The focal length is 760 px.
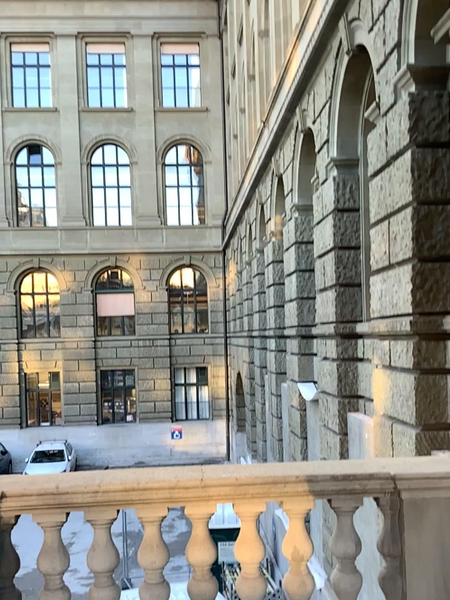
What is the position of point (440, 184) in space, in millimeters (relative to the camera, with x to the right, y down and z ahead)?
(1036, -554, 3645)

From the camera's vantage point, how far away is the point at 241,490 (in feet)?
10.9

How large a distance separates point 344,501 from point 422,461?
40 cm

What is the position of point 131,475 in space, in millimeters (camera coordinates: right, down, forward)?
(-418, 784, 3335)

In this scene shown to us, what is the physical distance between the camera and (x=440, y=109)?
3643 millimetres

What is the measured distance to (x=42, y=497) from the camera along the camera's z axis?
3293 mm

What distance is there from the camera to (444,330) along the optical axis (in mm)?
3623

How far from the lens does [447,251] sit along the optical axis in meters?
3.61

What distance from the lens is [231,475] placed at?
10.9 ft

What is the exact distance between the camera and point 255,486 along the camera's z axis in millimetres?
3343

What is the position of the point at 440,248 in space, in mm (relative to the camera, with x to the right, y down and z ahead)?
(1041, -248, 3642)

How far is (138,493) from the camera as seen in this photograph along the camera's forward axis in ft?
10.9

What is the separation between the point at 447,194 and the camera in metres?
3.60
